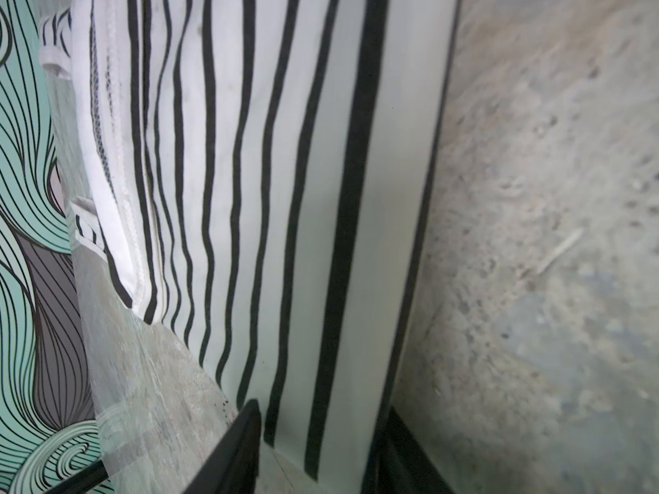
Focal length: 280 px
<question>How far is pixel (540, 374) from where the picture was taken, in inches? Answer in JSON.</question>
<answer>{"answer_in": 2.6}</answer>
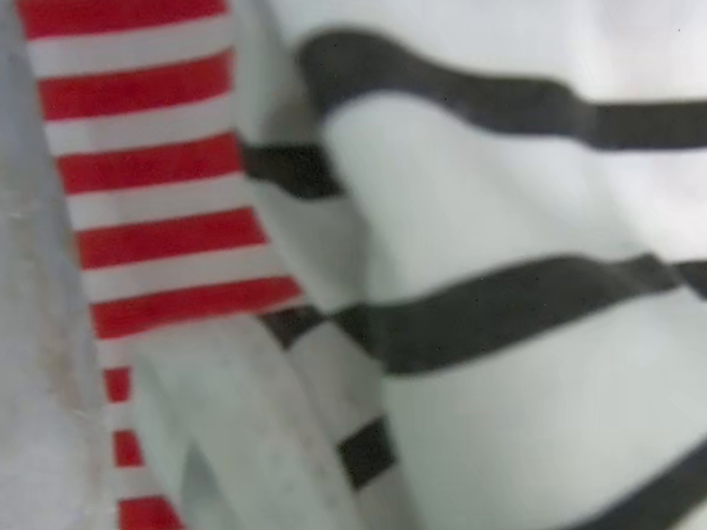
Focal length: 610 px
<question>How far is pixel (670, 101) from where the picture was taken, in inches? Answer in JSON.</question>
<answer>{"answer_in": 2.4}</answer>
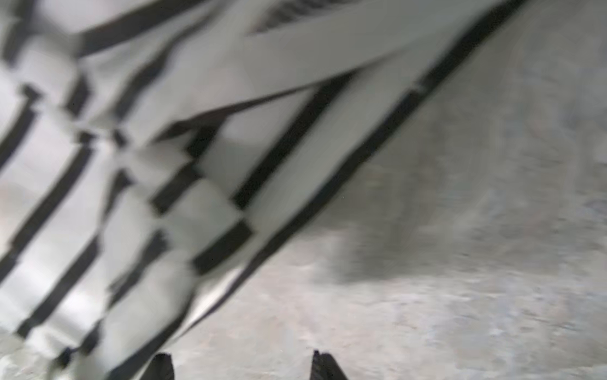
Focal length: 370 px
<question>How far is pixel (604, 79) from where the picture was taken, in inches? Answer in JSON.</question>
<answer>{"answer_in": 3.5}</answer>
